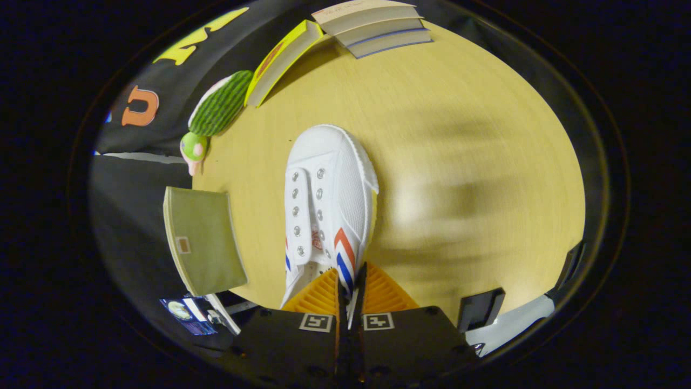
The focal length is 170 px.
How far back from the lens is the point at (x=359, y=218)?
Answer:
12.0 centimeters
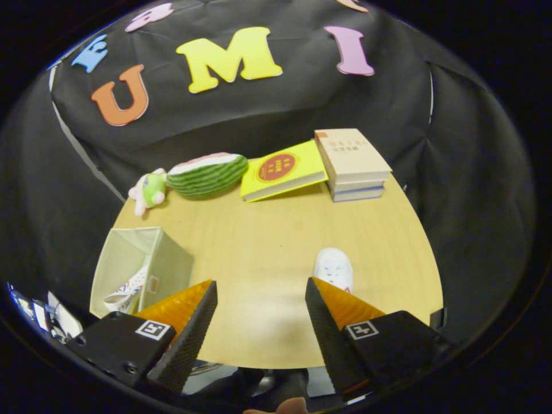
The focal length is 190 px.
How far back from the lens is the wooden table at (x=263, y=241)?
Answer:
48.0 centimeters
